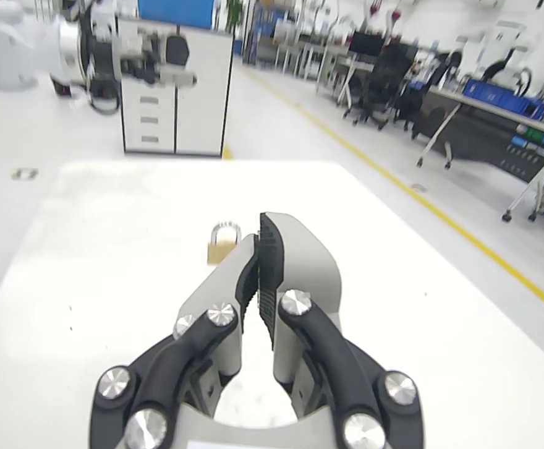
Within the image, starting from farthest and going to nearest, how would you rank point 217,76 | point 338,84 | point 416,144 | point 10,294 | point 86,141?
point 338,84
point 416,144
point 86,141
point 217,76
point 10,294

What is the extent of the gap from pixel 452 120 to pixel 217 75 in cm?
241.9

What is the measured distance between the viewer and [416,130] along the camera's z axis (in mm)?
3914

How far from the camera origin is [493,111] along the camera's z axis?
2522 mm

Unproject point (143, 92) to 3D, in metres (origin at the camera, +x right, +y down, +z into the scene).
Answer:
(-0.905, -0.953, 2.026)

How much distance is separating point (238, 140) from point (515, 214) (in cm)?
254.8

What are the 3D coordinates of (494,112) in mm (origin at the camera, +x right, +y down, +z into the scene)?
(1867, -935, 2548)

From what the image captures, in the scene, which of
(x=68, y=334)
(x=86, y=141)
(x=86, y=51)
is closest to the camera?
(x=68, y=334)

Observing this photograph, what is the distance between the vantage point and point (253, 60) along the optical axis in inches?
235.63

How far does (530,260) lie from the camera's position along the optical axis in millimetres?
1985

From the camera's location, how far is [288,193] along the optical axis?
57.3 centimetres

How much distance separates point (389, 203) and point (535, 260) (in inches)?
39.22

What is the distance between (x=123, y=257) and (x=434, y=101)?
4197mm

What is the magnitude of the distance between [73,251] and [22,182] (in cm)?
188.2

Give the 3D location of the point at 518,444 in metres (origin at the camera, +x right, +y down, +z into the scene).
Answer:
(0.218, 0.192, 0.247)

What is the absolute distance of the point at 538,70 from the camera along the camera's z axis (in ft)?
18.39

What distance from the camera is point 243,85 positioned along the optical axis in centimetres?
531.2

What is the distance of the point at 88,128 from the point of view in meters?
2.54

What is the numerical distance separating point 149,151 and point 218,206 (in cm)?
206.8

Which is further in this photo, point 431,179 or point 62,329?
point 431,179

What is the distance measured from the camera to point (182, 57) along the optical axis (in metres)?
0.44

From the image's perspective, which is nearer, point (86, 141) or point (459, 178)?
point (86, 141)

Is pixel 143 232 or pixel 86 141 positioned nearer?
pixel 143 232
